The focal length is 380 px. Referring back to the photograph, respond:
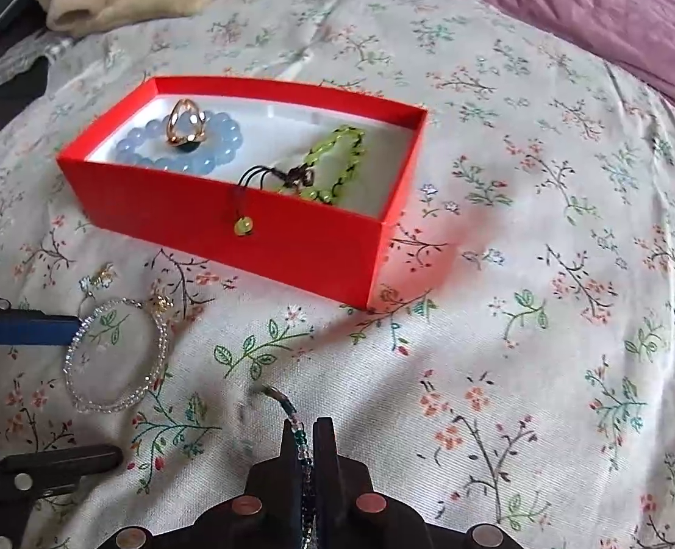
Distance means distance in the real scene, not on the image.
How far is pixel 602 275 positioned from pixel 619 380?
0.225 feet

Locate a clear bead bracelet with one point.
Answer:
[119,355]

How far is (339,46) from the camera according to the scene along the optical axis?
323 mm

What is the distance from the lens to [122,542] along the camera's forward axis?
0.053 meters

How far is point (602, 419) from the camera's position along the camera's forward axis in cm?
13.9

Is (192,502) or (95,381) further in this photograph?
(95,381)

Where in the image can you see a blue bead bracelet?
[222,136]

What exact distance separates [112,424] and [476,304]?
0.584ft

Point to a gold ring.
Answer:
[185,121]

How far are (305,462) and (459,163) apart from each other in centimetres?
21.8

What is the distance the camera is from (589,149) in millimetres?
257

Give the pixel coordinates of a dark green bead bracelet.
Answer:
[286,405]

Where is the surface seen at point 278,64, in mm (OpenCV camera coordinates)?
(-51, -202, 313)

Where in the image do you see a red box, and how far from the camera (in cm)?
(296, 228), 14.6 cm

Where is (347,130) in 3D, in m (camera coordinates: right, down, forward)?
(0.006, -0.077, 0.189)

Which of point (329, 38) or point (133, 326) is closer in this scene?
point (133, 326)

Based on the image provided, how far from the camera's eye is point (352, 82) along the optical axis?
29.3cm

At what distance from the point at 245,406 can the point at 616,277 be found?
0.745 ft

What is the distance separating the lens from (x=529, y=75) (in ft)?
0.991

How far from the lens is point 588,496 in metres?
0.119

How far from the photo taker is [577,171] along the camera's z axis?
0.240m

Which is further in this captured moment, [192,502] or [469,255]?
[469,255]
